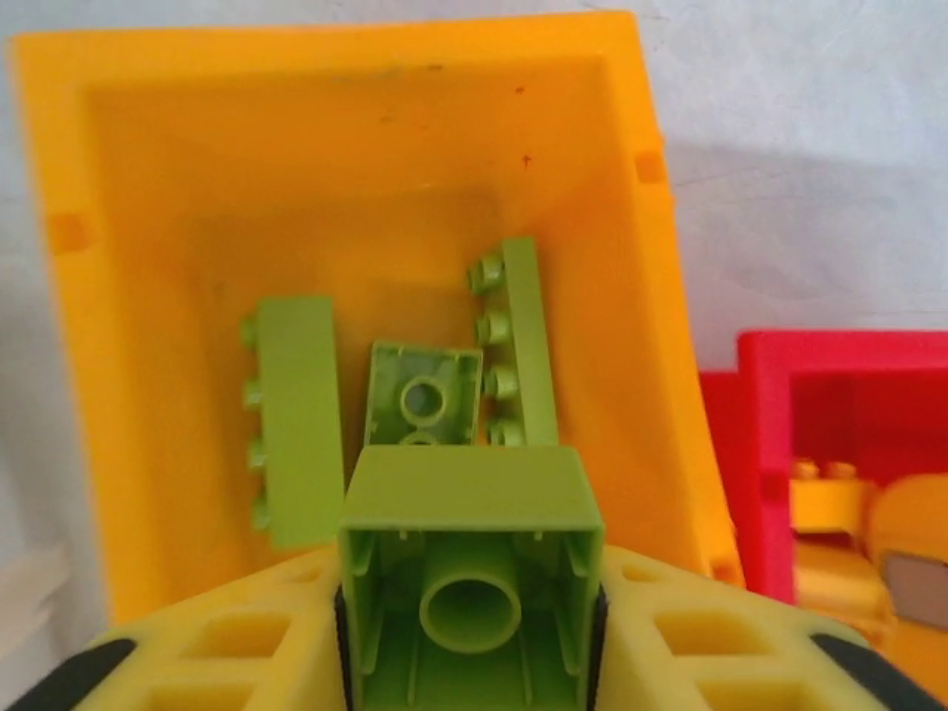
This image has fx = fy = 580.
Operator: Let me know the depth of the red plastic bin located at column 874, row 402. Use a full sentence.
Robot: The red plastic bin located at column 874, row 402 has a depth from the camera of 21.4 cm.
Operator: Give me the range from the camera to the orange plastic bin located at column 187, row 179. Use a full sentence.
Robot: Looking through the camera, the orange plastic bin located at column 187, row 179 is about 13.5 cm away.
